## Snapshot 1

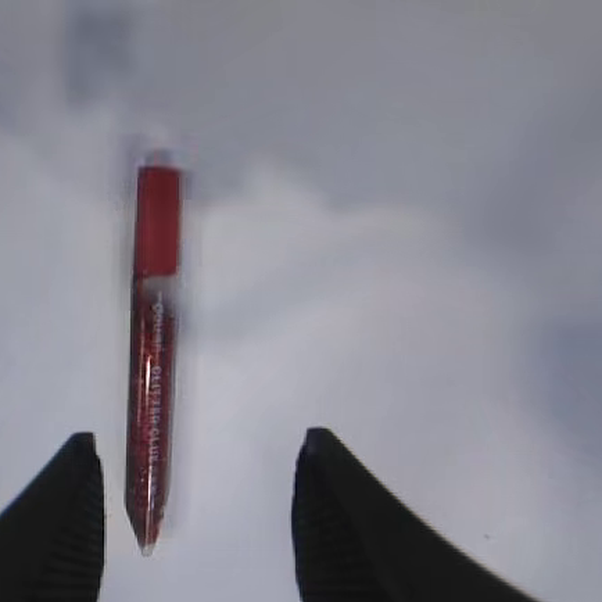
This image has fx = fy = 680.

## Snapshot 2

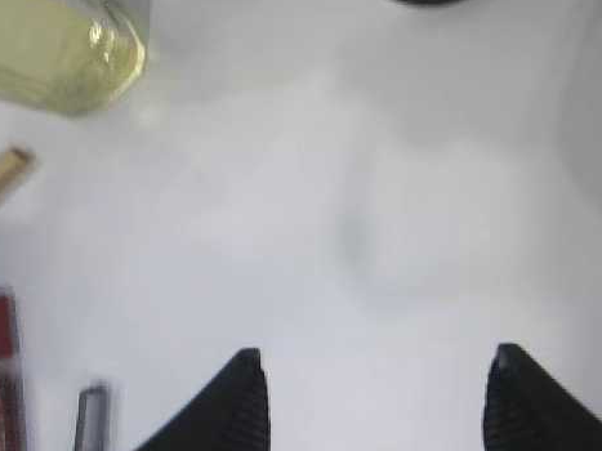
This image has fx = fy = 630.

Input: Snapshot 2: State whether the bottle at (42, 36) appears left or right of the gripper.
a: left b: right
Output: a
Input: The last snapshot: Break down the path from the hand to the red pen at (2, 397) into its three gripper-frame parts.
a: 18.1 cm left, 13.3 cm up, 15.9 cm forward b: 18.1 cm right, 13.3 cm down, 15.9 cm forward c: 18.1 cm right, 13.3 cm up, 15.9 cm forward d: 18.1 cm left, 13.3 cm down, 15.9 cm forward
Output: d
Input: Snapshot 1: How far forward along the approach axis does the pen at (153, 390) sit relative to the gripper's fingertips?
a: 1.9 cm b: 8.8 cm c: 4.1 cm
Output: b
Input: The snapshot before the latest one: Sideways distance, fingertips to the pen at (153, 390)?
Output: 1.2 cm left
